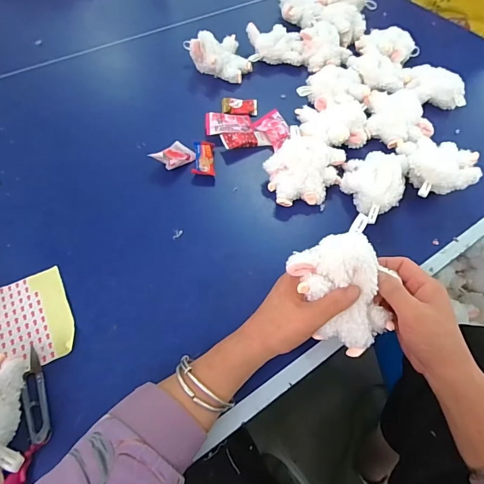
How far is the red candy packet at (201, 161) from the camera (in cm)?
58.4
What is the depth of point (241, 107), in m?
0.650
